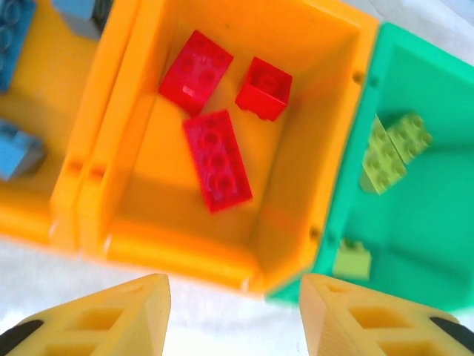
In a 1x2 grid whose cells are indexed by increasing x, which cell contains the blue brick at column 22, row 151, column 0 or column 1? column 0
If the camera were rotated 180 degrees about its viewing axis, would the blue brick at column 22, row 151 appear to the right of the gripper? yes
